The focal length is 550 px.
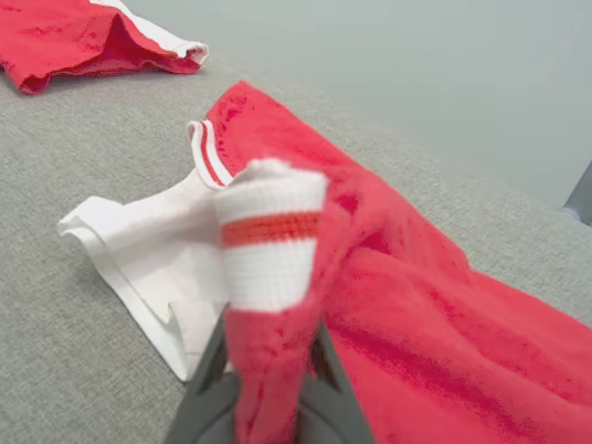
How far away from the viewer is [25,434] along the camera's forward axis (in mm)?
156

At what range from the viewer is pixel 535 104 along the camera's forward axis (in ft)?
2.158

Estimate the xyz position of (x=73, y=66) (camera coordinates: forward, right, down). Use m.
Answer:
(0.342, -0.141, -0.098)

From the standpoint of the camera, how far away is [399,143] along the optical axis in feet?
1.300

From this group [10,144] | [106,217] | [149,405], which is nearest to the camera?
[149,405]

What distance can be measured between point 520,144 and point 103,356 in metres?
0.615

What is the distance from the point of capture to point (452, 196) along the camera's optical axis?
1.114 ft

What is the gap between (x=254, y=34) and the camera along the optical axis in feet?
2.870

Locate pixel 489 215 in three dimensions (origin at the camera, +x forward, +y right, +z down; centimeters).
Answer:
(32.9, 11.2, -0.3)

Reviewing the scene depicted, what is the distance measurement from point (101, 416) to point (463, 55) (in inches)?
25.36

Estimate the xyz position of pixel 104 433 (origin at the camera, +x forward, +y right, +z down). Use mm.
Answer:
(161, -60, 66)

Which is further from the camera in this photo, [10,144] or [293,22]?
[293,22]

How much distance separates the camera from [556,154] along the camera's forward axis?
2.165 feet

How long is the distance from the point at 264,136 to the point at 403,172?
0.132 m

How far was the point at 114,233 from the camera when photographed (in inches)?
7.85

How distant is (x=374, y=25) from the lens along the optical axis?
749mm

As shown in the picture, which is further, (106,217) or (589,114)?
(589,114)

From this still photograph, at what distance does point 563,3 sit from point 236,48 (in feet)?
1.584

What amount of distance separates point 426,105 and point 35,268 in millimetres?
619

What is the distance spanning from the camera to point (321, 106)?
422 mm

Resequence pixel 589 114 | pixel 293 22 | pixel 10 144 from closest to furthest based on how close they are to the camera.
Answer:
1. pixel 10 144
2. pixel 589 114
3. pixel 293 22

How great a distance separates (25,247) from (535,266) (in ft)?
0.812
